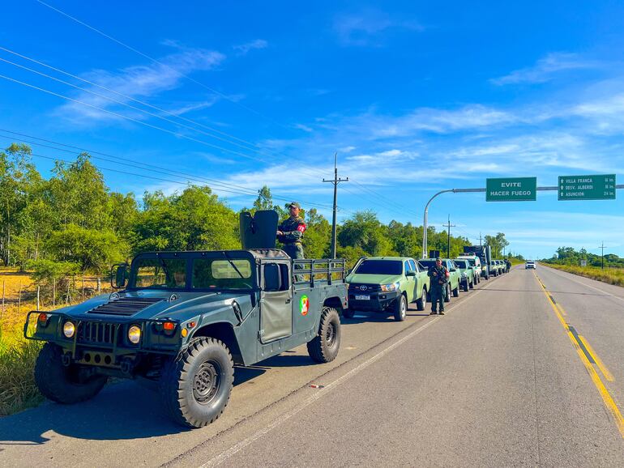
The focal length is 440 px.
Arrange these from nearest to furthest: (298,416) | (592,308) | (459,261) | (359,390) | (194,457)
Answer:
(194,457) → (298,416) → (359,390) → (592,308) → (459,261)

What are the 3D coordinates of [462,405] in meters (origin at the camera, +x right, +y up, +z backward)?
(1.83, -2.08, -5.31)

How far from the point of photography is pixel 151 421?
15.3ft

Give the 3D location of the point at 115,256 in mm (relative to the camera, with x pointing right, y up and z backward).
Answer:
(-10841, -1229, -24078)

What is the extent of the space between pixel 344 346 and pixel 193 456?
17.0 feet

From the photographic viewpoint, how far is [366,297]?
1195 cm

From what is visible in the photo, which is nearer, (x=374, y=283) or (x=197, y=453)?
(x=197, y=453)

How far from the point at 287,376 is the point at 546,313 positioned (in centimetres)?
1155

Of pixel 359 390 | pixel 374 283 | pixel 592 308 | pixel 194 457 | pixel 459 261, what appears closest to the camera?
pixel 194 457

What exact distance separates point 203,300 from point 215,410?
3.91 feet

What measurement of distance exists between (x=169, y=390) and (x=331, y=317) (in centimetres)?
365

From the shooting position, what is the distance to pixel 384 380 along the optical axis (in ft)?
20.8

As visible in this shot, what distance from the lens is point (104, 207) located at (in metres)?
53.9

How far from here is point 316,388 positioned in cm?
591

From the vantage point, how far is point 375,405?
524 centimetres

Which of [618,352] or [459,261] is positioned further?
[459,261]

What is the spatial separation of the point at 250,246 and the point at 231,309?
2505mm

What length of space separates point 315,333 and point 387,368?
1299 mm

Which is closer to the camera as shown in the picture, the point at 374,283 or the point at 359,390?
the point at 359,390

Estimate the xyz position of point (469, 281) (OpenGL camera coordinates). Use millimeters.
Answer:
(9299, -2797, -25750)

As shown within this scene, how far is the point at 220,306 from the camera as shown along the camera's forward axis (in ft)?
15.8

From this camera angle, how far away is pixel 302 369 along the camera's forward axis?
6.94m

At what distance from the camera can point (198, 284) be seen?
18.8 feet
